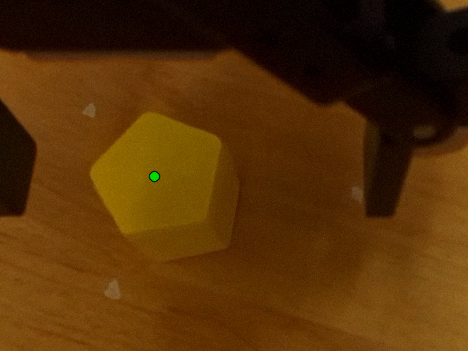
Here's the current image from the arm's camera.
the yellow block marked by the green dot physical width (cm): 5.1
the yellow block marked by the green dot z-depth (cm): 19.1
